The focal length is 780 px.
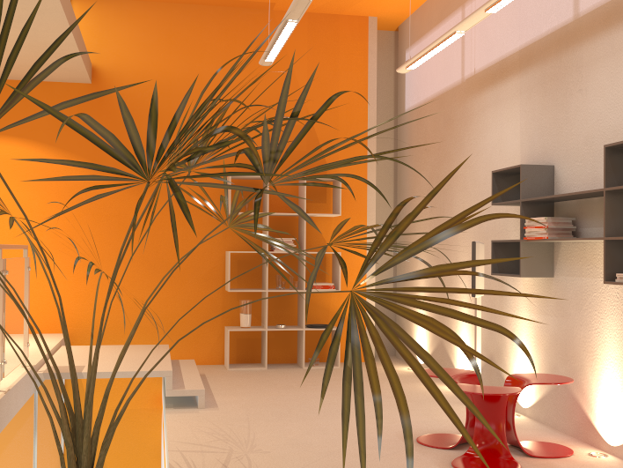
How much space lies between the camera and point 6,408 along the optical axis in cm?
471

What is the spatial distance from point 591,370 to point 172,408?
3075 millimetres

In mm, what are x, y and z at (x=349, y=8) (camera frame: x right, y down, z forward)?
(414, -2438, 8458)

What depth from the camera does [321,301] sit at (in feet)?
28.1

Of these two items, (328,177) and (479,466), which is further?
(479,466)

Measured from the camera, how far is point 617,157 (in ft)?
14.7

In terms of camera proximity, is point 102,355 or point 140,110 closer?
point 102,355

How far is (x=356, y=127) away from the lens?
8686 mm

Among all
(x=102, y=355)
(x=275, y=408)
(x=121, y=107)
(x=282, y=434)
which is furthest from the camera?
(x=102, y=355)

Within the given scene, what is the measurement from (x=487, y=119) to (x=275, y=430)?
3.18 meters

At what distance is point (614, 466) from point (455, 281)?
2949 mm

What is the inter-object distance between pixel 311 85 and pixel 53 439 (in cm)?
450

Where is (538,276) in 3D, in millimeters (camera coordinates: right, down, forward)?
(1593, 296, 5481)

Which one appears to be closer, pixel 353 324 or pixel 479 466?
pixel 353 324

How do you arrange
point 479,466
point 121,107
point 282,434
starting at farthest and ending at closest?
point 282,434
point 479,466
point 121,107

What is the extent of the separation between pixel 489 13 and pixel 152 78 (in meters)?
4.18

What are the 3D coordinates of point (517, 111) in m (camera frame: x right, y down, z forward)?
(1.60, -0.95, 6.09)

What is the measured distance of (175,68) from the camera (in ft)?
27.3

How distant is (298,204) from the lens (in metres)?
8.48

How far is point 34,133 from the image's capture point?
8.01 metres

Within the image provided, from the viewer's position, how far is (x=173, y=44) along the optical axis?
8306 mm

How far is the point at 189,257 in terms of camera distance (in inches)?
327

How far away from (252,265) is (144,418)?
1.95 meters
